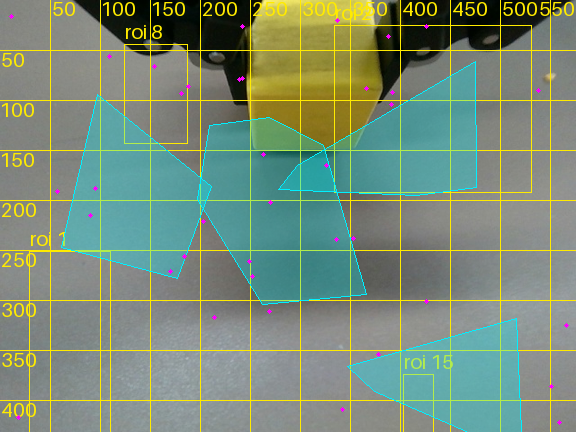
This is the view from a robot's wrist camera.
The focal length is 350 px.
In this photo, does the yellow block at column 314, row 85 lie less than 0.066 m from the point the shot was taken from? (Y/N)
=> N
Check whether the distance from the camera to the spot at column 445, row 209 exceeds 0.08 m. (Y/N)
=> Y
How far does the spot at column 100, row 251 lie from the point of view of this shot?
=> 0.156 m
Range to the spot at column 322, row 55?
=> 0.127 m
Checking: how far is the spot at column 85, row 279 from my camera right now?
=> 0.152 m
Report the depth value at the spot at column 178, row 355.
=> 0.146 m
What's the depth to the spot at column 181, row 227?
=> 0.162 m
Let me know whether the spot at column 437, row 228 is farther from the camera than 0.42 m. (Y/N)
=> N
